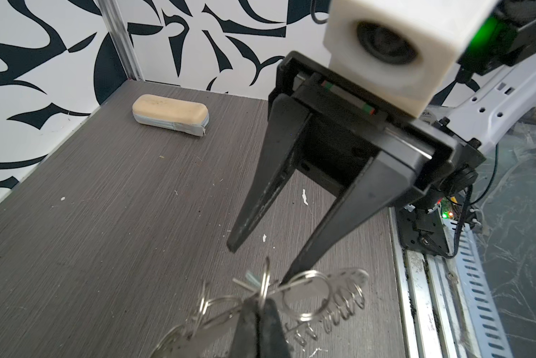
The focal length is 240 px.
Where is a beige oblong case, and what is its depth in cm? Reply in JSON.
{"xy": [158, 111], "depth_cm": 54.9}
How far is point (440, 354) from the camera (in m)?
0.306
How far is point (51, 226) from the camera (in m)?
0.418
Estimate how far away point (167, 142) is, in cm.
55.1
